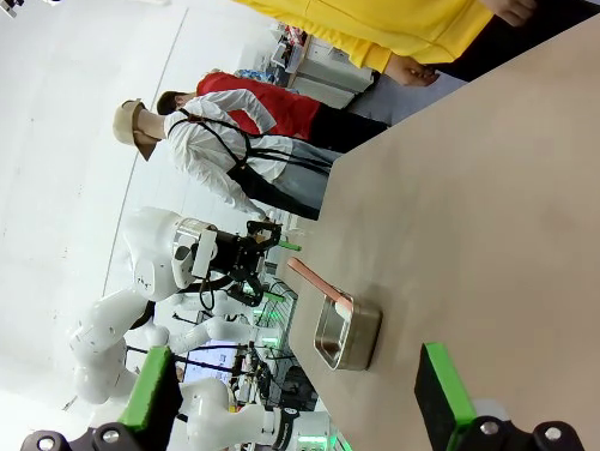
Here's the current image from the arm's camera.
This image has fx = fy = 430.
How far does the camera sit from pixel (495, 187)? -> ~471 millimeters.
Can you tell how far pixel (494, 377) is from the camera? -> ~381 millimeters.
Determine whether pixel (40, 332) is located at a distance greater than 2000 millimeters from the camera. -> Yes.
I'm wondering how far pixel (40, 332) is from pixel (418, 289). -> ~4971 millimeters.
